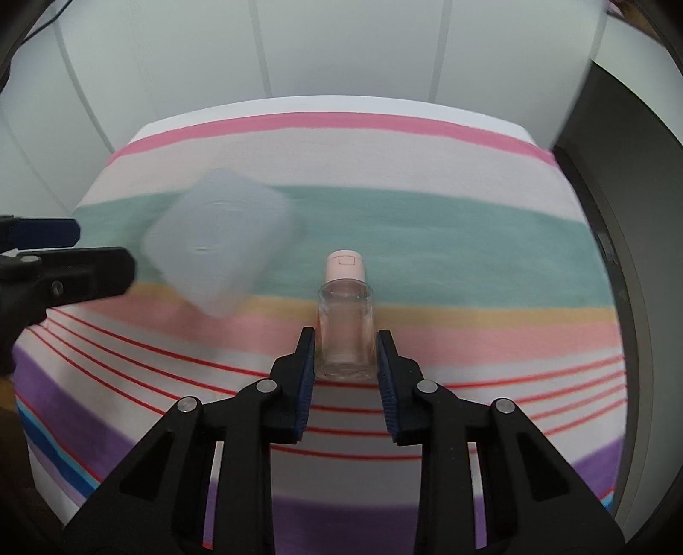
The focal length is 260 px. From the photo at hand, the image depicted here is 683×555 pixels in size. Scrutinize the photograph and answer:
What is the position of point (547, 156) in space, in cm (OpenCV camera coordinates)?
(24.1, -13.4, 21.8)

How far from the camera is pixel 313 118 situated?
232 millimetres

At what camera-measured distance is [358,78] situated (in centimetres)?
57.0

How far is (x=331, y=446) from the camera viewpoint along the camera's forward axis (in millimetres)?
106

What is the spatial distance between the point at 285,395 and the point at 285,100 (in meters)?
0.305

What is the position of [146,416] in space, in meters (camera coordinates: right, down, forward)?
(-0.118, 0.088, 0.106)

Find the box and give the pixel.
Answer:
(220,241)

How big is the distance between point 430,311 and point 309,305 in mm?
66

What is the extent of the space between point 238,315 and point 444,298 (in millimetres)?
116

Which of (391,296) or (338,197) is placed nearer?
(391,296)

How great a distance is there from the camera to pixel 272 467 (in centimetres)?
10.0

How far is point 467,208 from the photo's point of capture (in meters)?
0.174

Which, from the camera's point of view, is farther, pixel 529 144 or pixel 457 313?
pixel 529 144

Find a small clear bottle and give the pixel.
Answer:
(345, 333)

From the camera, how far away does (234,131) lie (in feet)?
0.754

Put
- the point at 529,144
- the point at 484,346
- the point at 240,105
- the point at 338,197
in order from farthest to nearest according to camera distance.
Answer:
the point at 240,105, the point at 529,144, the point at 338,197, the point at 484,346

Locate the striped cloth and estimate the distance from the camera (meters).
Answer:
[427, 239], 0.161 meters

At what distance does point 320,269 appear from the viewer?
15.2 centimetres

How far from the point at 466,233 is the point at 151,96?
1059 millimetres

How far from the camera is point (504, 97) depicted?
0.511 m
